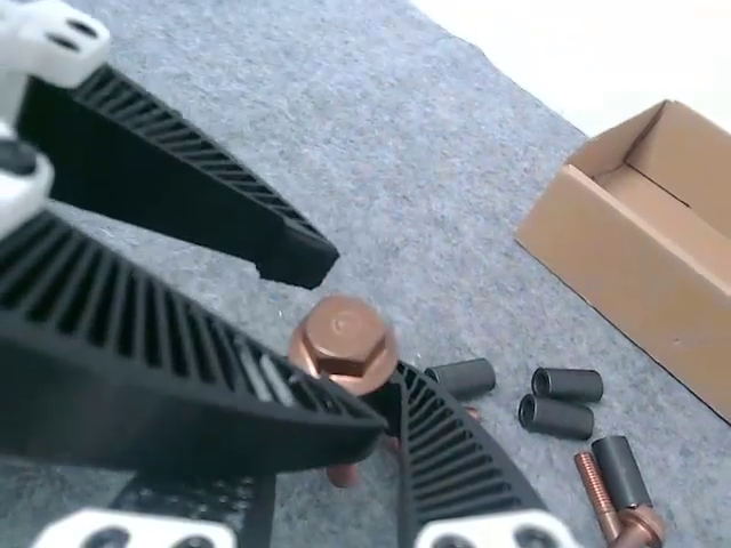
[request] Estimate the camera's range to the spot at (547, 246).
Options: 233 millimetres | 471 millimetres | 331 millimetres
[reply] 331 millimetres
[request] What's the camera's distance to the spot at (122, 110)?
Options: 231 millimetres | 69 millimetres | 103 millimetres | 154 millimetres
[reply] 103 millimetres
[request] From the spot at (374, 458), how far is the spot at (501, 163)?
Options: 152 millimetres | 270 millimetres
[reply] 270 millimetres
[request] I want the one farther from the camera, the spot at (633, 485) or the spot at (460, 133).
Options: the spot at (460, 133) | the spot at (633, 485)
[reply] the spot at (460, 133)
[request] From this vantage point, how far off is the spot at (501, 163)?
Options: 92 millimetres | 43 millimetres | 196 millimetres | 419 millimetres
[reply] 419 millimetres
